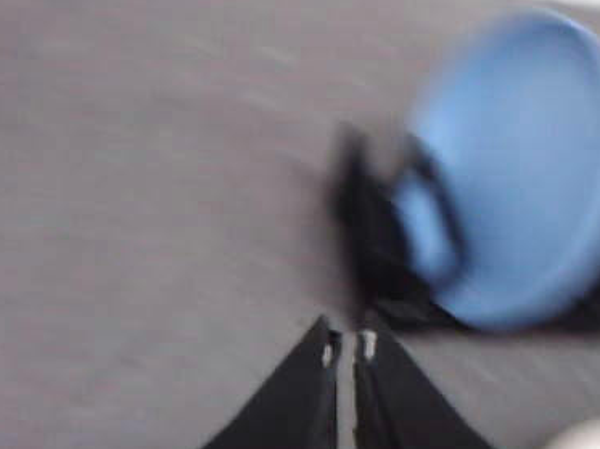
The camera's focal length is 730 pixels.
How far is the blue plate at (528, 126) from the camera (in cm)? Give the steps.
Real size ≈ 19.1 cm
Edges: (450, 312), (590, 33)
Size in pixels = sqrt((590 - 450)^2 + (312 - 33)^2) = 312 px
Distance = focal length * real size / size in pixels = 730 * 19.1 / 312 = 44.7 cm
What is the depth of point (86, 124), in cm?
57.2
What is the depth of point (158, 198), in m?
0.530
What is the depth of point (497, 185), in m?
0.497
